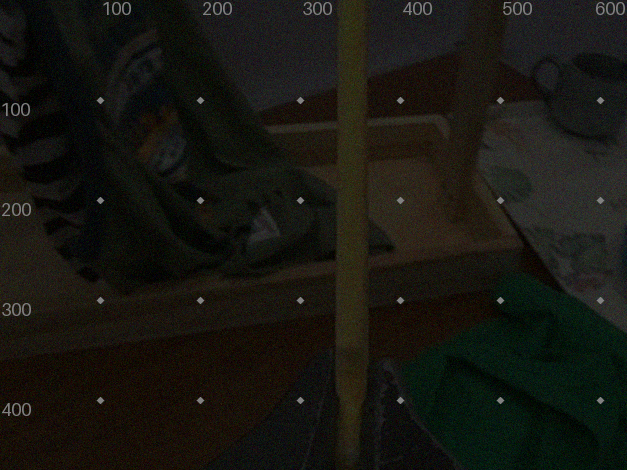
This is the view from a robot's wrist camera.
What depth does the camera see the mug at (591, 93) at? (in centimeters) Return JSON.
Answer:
{"result_cm": 84.0}
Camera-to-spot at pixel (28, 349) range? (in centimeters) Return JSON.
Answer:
{"result_cm": 61.2}
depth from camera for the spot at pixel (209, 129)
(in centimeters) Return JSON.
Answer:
{"result_cm": 73.3}
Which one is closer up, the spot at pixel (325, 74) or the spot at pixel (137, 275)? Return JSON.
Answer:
{"result": "spot at pixel (137, 275)"}
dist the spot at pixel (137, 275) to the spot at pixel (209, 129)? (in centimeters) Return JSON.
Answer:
{"result_cm": 20.2}
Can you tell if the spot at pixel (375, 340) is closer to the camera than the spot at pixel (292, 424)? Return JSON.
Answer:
{"result": false}
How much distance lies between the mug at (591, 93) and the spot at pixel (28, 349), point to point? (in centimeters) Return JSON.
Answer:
{"result_cm": 66.6}
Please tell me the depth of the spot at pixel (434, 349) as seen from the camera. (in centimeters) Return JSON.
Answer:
{"result_cm": 62.2}
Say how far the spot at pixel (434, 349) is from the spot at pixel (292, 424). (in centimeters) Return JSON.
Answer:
{"result_cm": 53.5}
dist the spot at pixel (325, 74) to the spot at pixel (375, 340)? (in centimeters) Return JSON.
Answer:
{"result_cm": 48.5}
